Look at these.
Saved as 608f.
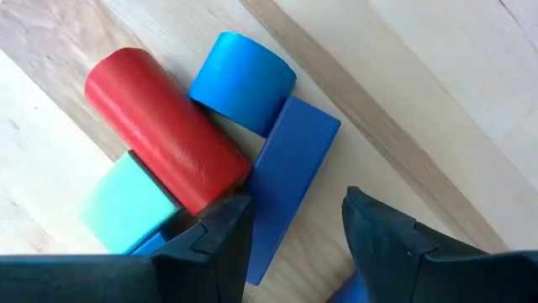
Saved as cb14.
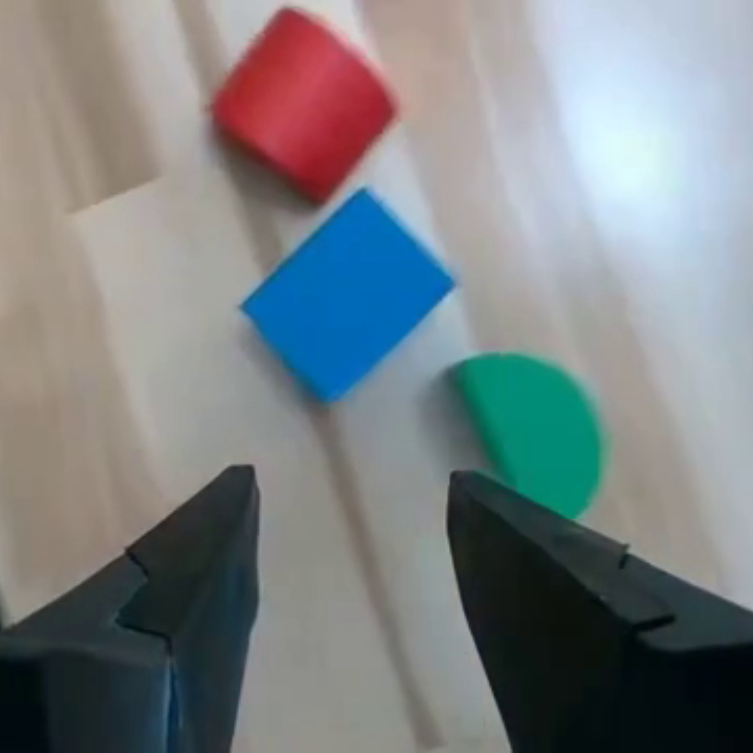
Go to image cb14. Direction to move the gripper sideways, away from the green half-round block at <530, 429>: left.
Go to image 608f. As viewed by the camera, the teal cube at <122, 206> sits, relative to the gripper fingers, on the left.
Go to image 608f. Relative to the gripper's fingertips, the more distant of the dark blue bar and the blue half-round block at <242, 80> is the blue half-round block.
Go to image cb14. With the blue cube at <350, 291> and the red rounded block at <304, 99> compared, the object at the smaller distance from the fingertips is the blue cube.
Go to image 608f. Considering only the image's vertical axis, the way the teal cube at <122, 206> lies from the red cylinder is down.
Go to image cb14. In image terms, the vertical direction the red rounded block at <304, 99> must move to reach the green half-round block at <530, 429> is down.
